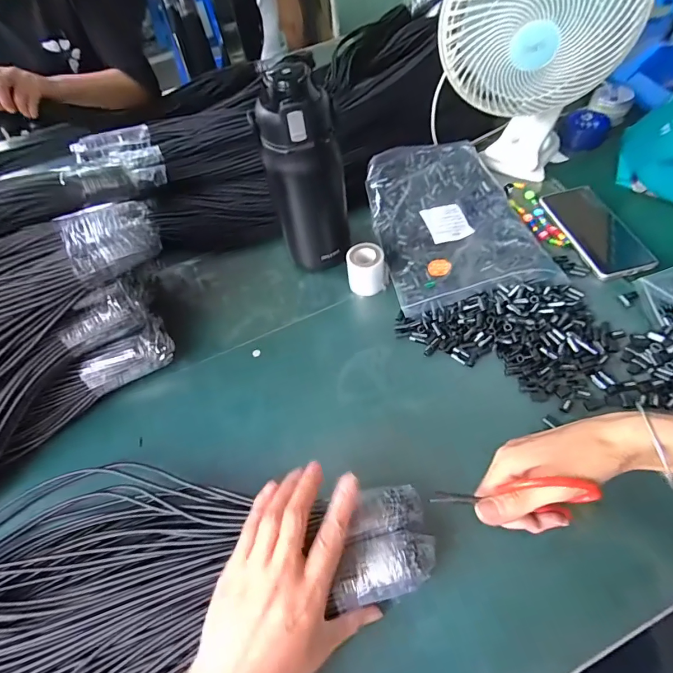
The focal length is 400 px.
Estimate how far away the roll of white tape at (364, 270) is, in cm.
51.9
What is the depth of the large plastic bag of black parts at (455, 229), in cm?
56.3
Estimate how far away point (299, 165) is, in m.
0.45
